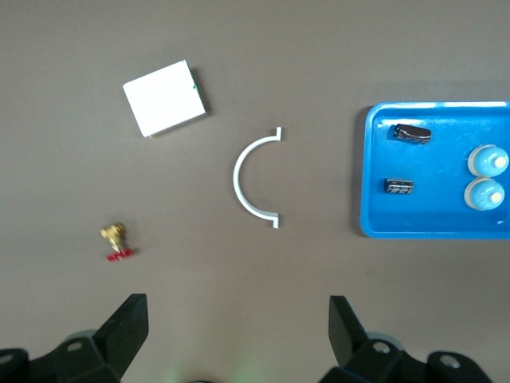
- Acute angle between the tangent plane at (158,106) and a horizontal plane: 0 degrees
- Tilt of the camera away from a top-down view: 9 degrees
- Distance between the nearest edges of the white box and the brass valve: 0.20 metres
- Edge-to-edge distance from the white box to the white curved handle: 0.10 metres
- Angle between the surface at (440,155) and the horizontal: 0 degrees
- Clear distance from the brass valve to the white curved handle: 0.25 metres
